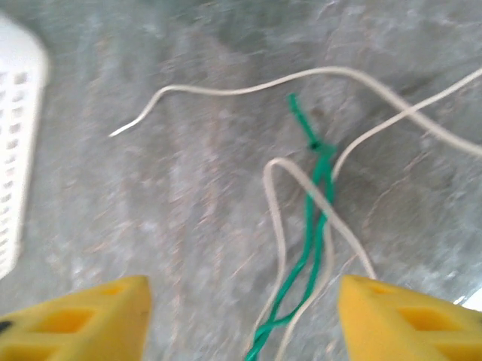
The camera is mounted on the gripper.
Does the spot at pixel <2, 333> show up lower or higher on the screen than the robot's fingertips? Lower
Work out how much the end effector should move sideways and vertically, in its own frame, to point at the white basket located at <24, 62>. 12.0 cm left, 6.0 cm up
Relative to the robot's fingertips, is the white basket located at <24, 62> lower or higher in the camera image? Higher
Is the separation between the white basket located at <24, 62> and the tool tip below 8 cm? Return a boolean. False
